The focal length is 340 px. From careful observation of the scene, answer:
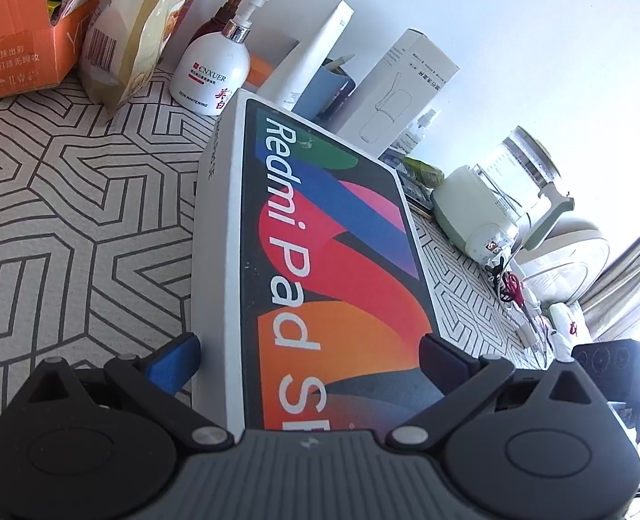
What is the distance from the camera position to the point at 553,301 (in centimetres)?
167.5

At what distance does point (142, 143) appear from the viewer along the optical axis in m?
0.243

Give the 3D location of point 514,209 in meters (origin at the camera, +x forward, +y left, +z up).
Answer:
(0.503, -0.328, 0.084)

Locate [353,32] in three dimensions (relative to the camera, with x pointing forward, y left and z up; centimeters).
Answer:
(40.5, -5.0, 32.2)

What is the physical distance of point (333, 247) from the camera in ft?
0.624

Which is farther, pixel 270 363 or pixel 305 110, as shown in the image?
pixel 305 110

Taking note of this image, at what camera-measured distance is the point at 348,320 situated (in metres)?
0.170

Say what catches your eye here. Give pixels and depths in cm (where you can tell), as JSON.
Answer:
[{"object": "fan", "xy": [564, 258], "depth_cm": 114.6}, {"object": "snack bag", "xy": [121, 52], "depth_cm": 18.7}, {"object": "green kettle", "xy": [486, 202], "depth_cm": 50.2}, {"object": "tall white box", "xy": [400, 84], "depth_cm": 37.6}, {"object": "orange carton", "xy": [16, 48]}, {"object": "white tube", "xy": [317, 52], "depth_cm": 30.6}]

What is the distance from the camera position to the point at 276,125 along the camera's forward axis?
213 mm

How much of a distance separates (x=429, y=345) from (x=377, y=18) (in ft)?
1.512

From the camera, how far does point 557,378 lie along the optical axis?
77mm

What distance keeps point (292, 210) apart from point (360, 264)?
0.051m

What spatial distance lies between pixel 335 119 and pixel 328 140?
0.742ft

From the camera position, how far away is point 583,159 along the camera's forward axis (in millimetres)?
785

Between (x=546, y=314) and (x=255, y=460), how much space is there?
205.5 cm

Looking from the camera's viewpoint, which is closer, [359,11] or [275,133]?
[275,133]

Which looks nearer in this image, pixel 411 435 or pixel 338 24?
pixel 411 435

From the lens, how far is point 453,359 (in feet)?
0.379
